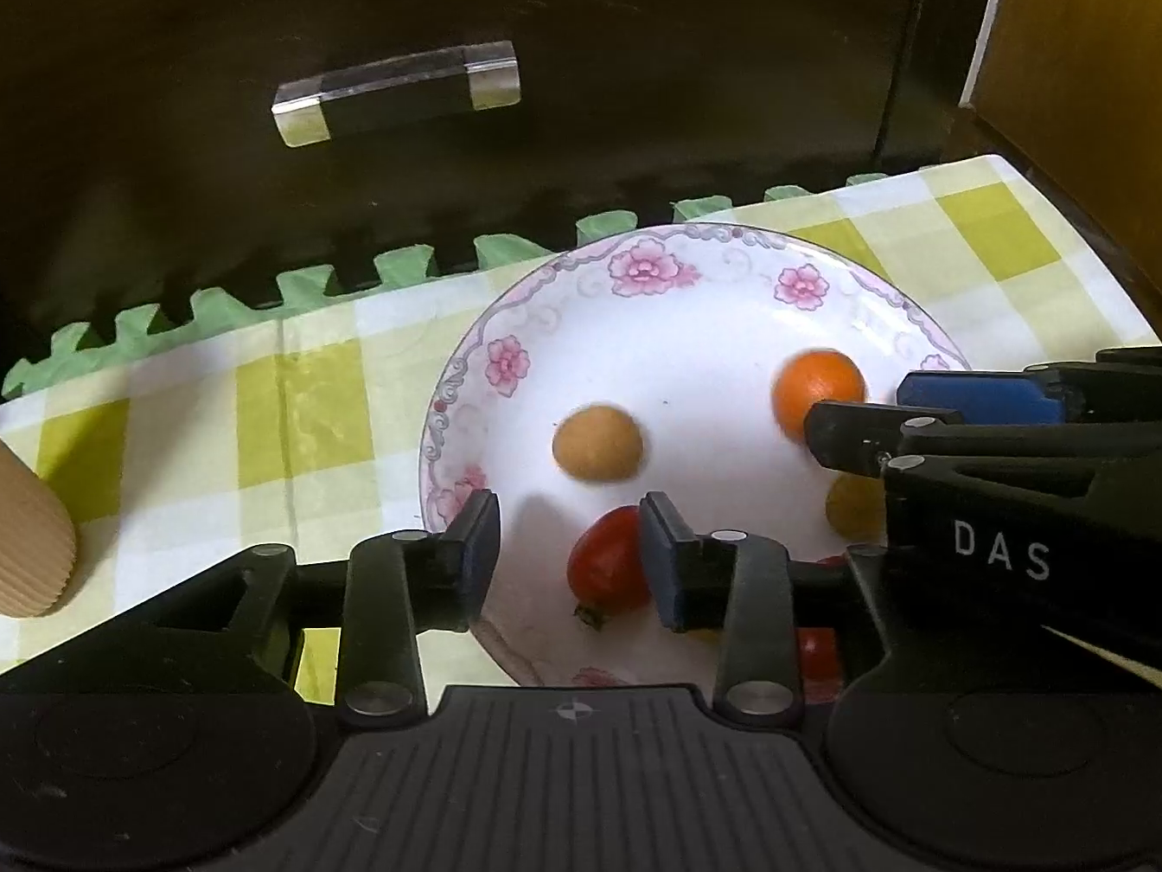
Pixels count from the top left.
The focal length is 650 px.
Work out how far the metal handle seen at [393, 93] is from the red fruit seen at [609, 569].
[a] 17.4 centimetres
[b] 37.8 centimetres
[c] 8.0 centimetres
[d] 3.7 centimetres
[a] 17.4 centimetres

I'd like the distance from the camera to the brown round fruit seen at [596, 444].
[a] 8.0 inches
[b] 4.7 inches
[a] 8.0 inches

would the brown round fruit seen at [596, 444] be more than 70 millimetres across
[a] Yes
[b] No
[b] No

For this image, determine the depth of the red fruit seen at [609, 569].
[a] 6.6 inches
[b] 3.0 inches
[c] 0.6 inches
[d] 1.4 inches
[a] 6.6 inches

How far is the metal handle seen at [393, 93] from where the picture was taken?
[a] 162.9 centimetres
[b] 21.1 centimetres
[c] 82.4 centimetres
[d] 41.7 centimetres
[b] 21.1 centimetres

